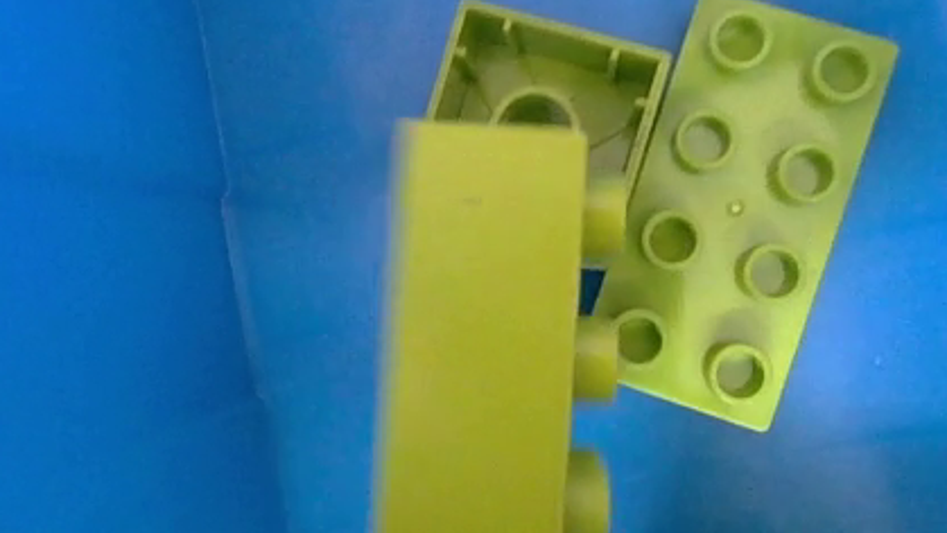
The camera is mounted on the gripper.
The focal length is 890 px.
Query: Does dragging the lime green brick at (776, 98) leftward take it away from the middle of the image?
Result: No.
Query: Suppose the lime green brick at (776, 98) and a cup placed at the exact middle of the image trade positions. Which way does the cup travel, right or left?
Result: Right.
